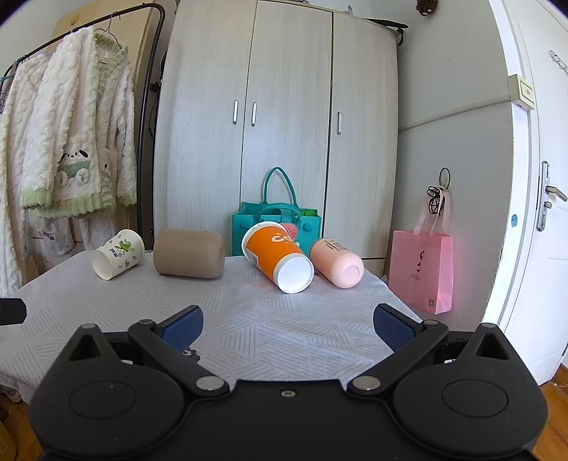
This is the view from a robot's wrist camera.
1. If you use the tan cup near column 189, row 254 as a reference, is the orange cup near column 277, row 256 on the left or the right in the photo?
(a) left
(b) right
(b)
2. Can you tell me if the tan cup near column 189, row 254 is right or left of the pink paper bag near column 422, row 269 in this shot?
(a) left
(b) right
(a)
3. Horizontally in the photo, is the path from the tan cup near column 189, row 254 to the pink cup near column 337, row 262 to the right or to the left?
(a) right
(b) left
(a)
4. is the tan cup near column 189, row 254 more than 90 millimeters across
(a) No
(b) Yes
(a)
